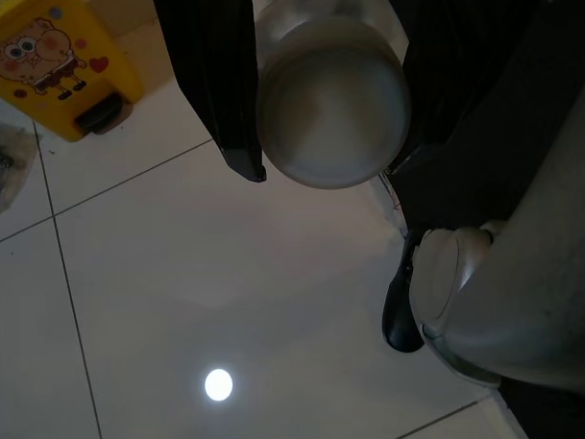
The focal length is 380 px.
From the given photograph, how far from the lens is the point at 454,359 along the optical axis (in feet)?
0.985

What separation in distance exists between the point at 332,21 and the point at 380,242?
0.531 m

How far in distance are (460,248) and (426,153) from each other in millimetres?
190

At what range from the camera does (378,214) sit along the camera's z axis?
1.977 feet

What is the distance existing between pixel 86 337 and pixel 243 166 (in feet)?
2.193

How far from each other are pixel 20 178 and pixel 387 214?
0.682 meters

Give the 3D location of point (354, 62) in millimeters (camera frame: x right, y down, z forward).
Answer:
(13, -33, 79)

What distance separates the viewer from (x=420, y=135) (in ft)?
0.292

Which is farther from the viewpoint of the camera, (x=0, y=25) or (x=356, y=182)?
(x=0, y=25)

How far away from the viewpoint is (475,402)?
0.512 m

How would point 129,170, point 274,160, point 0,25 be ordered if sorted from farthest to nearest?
point 129,170 → point 0,25 → point 274,160

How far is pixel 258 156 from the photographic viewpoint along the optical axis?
9.3 centimetres

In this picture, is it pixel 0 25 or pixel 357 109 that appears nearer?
pixel 357 109

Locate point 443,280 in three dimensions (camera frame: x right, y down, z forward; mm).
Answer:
(111, 45, 278)

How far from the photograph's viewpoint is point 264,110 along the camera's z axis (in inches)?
3.38

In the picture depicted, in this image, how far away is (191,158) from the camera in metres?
0.670

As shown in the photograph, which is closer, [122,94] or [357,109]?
[357,109]

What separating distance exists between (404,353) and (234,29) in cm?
55.5

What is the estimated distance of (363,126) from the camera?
87 mm

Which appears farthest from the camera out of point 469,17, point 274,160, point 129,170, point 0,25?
point 129,170

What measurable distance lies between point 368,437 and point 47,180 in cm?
70.7

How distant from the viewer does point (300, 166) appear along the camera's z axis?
94 mm

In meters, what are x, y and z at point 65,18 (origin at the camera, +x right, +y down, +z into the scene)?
(-0.307, -0.272, 0.511)
